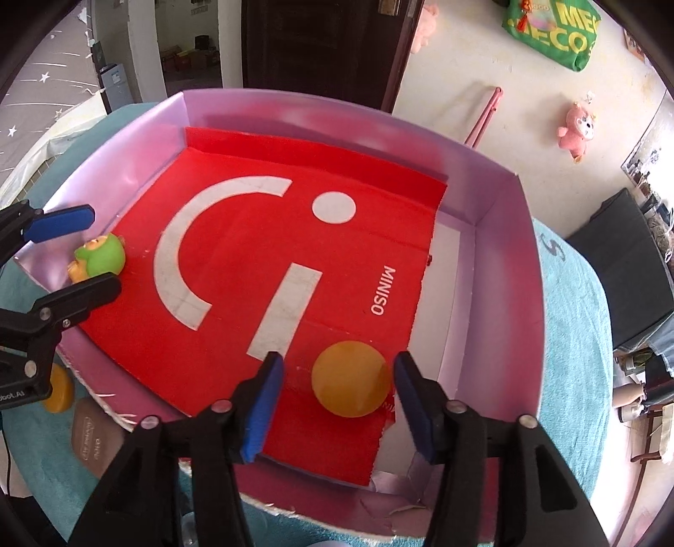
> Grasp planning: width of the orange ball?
1.5 in
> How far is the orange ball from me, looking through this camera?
4.6 in
